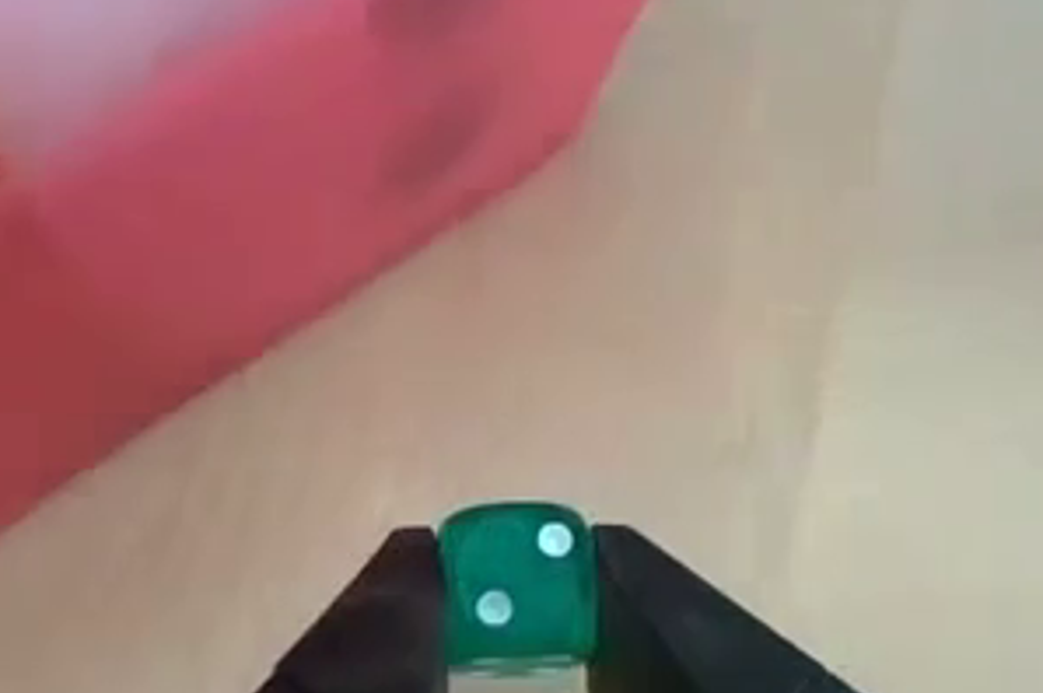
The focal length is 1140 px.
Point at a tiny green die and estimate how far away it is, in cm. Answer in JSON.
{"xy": [509, 544], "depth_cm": 9.8}
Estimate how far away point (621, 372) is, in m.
0.166
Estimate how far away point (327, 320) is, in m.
0.169
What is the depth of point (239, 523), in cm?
15.6
